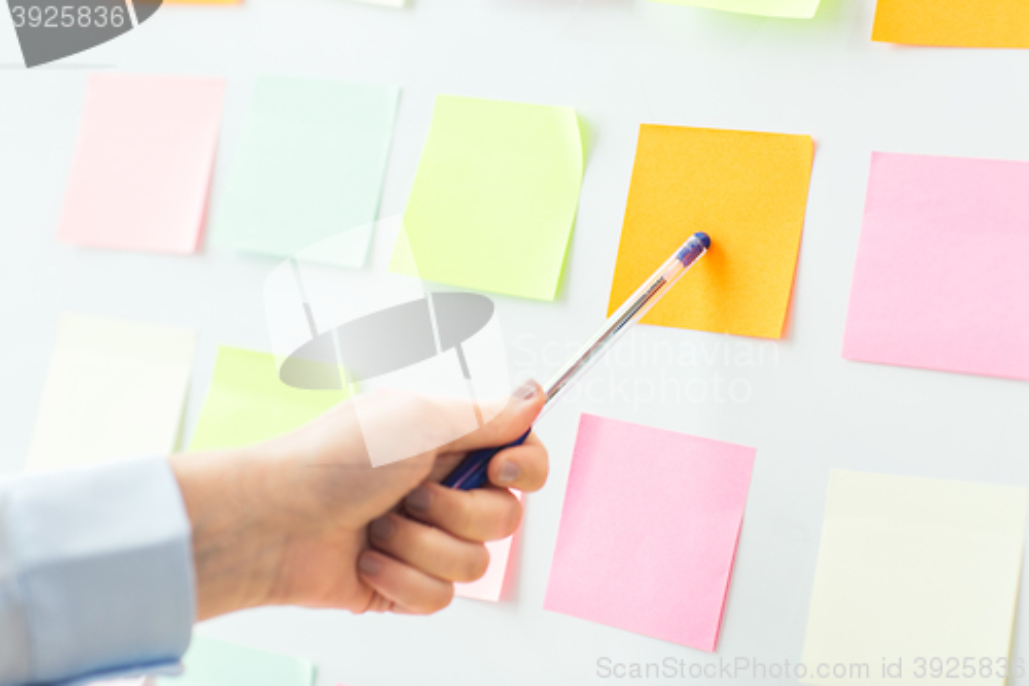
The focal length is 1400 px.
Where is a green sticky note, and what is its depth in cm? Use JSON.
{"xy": [494, 196], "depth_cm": 53.2}
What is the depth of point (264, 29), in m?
0.58
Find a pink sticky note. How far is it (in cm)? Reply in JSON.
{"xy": [649, 530], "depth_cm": 50.0}
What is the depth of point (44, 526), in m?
0.41
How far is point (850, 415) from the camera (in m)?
0.48
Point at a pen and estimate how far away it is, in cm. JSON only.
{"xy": [591, 351], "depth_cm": 47.6}
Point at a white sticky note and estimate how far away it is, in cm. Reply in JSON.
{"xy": [112, 392], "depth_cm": 59.2}
